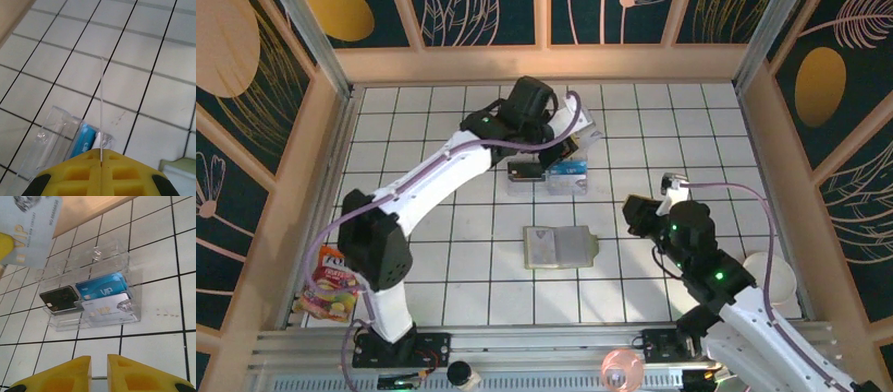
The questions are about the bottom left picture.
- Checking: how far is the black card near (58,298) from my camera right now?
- Around 0.372 metres.
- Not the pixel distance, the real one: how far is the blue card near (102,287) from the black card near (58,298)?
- Around 0.100 metres.
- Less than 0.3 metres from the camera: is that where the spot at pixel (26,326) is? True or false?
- False.
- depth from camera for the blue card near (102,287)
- Around 0.321 metres.
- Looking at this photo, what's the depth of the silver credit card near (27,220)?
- Around 0.172 metres.
